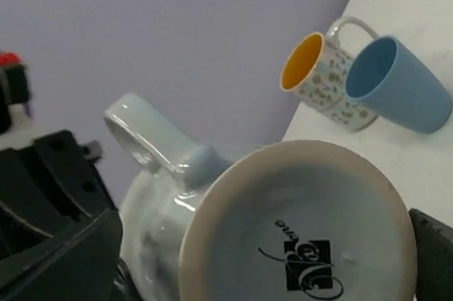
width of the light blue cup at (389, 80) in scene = 6 cm.
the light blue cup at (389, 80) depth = 48 cm.
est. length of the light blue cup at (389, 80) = 12 cm.
